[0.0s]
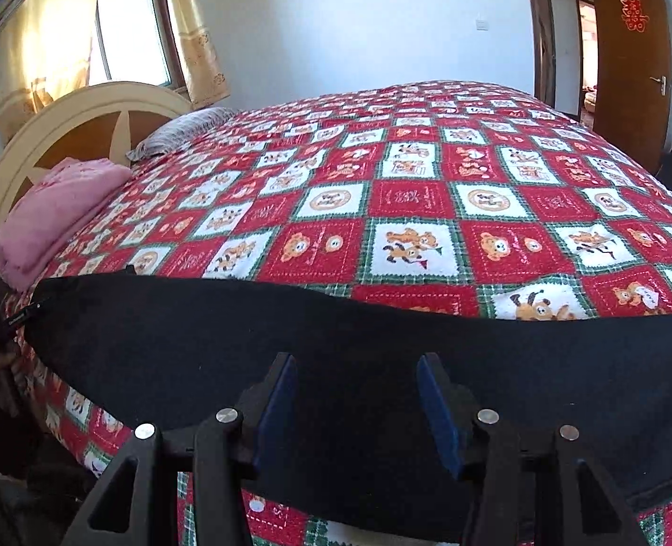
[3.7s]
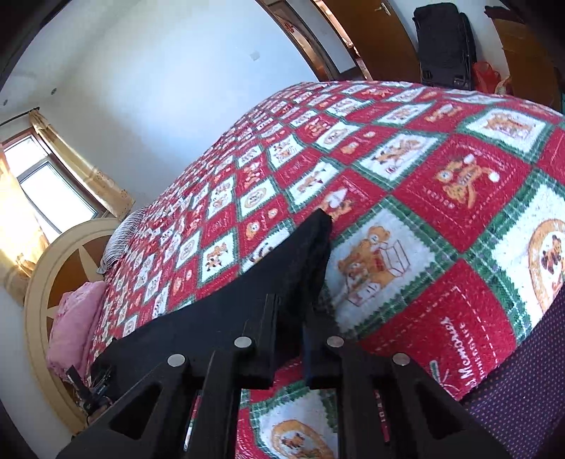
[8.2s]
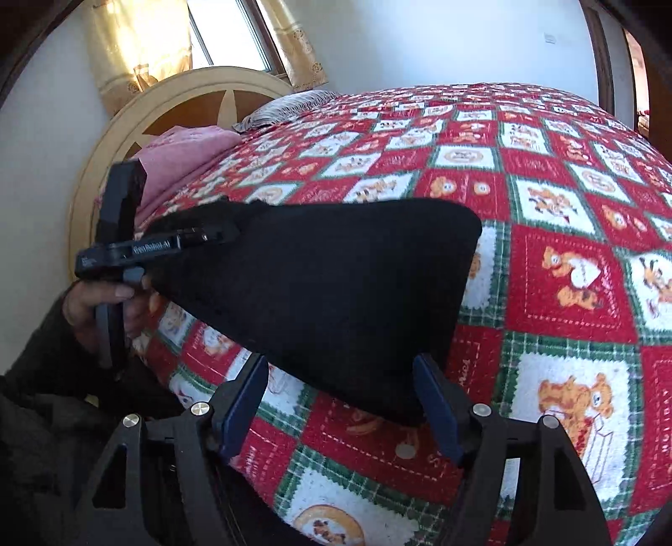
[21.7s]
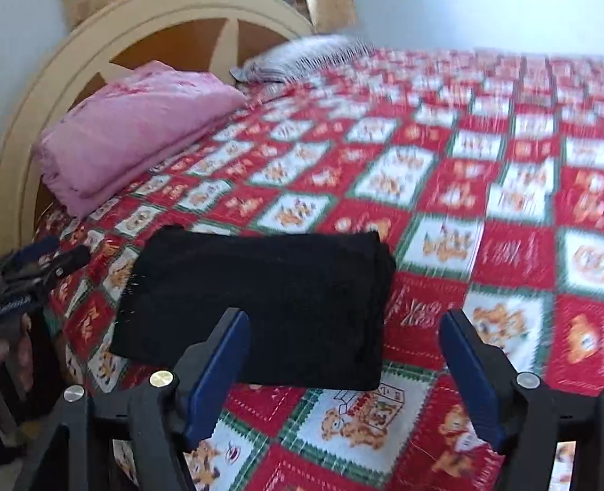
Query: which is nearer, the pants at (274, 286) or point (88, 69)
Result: the pants at (274, 286)
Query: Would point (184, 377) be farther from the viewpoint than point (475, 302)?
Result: no
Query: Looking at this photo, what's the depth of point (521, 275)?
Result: 9.9 in
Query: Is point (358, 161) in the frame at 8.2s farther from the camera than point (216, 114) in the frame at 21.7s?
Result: no
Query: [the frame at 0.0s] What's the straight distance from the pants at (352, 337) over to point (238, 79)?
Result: 105.5 in
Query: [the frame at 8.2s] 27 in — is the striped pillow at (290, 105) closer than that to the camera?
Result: no
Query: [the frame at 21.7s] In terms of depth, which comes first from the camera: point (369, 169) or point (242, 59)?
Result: point (369, 169)
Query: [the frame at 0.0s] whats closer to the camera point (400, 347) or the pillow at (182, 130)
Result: point (400, 347)
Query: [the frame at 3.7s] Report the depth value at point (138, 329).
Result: 13.5 in
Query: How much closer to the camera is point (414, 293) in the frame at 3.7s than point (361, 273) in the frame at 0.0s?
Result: 5.7 in
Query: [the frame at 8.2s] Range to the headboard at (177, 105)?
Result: 34.2 in
